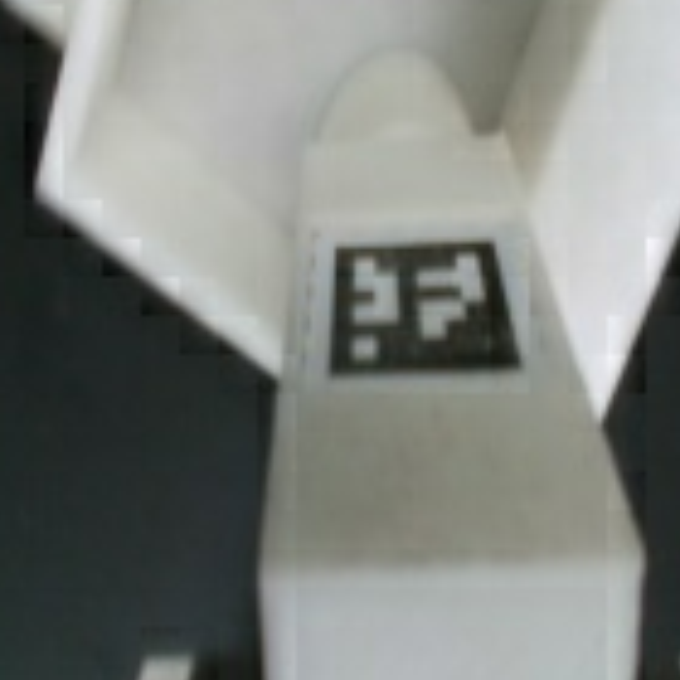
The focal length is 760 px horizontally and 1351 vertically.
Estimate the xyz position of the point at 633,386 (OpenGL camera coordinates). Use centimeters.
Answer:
(6.1, -0.5, -15.8)

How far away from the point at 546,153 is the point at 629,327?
22mm

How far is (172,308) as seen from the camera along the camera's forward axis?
0.487ft

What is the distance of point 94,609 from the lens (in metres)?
0.163

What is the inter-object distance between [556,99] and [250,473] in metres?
0.075

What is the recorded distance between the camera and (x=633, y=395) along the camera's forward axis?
0.519 ft

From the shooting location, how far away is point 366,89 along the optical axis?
135mm

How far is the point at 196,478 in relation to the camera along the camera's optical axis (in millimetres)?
157

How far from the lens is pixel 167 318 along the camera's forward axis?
0.149 meters

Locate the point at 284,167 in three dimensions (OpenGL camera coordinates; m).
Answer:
(-0.010, 0.018, -0.141)

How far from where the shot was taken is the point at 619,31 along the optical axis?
11.2 cm

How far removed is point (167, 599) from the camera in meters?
0.164

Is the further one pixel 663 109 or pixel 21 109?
pixel 21 109

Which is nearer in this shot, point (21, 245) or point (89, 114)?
point (89, 114)

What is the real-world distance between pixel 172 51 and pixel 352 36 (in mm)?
31

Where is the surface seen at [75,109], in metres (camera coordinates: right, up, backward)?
(-0.038, 0.019, -0.112)

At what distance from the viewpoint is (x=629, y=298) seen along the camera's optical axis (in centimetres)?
12.1

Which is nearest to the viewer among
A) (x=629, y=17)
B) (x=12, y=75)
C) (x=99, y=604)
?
(x=629, y=17)

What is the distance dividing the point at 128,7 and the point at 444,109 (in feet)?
0.182

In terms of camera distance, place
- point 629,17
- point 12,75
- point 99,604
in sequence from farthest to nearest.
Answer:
point 99,604 → point 12,75 → point 629,17

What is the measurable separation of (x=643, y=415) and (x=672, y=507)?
0.016 m

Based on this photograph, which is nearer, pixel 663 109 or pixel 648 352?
pixel 663 109
